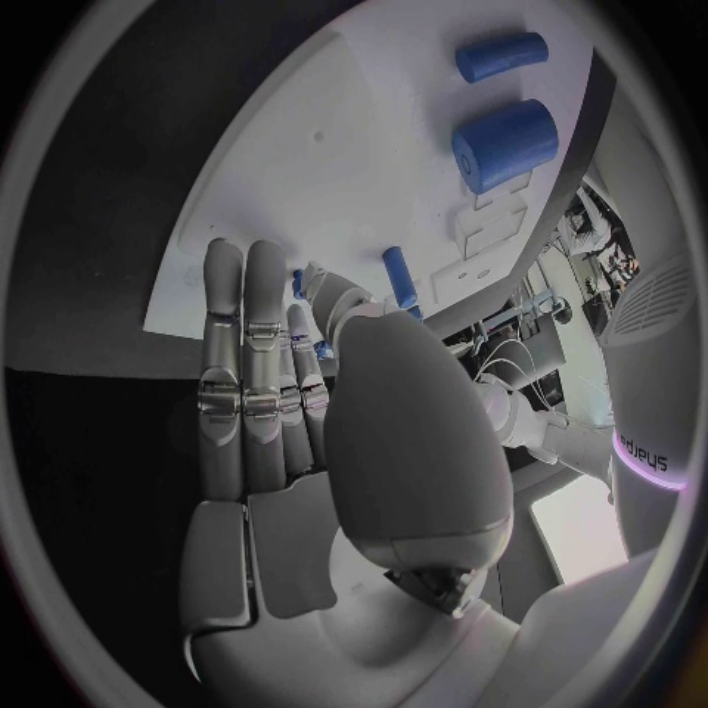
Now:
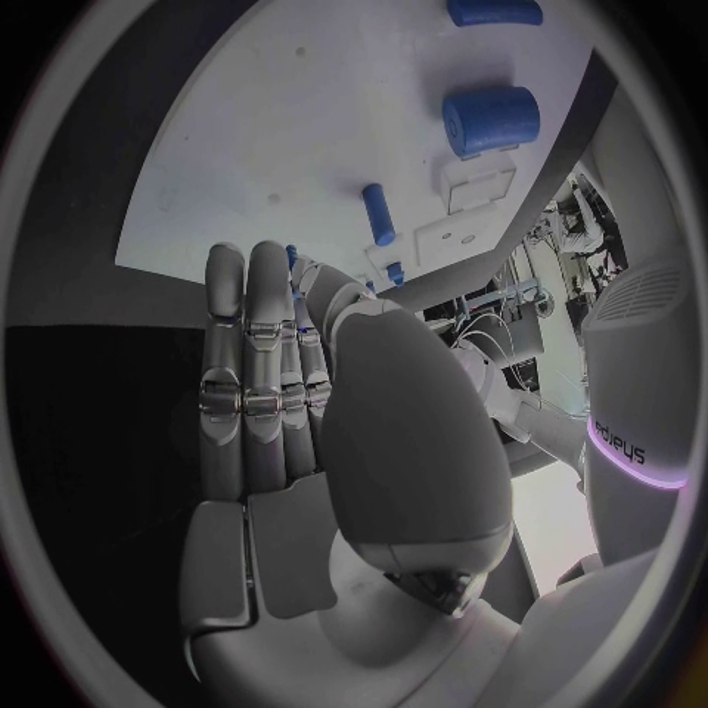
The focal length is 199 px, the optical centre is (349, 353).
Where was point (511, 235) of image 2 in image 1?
[524, 259]
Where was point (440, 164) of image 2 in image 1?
[454, 213]
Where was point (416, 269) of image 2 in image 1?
[434, 306]
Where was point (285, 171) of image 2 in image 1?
[307, 243]
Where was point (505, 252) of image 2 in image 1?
[519, 276]
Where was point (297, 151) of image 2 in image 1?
[317, 224]
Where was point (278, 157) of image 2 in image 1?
[299, 231]
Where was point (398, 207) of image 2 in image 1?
[416, 258]
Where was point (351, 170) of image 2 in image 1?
[370, 234]
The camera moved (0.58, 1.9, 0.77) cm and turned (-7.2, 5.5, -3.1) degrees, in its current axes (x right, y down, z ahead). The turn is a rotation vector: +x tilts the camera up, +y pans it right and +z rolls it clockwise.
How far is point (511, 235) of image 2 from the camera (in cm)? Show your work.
In image 1: (524, 259)
Lens distortion: too large to triangulate
Depth ≈ 26.7 cm
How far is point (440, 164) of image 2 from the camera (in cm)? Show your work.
In image 1: (454, 213)
Lens distortion: too large to triangulate
Depth ≈ 12.7 cm
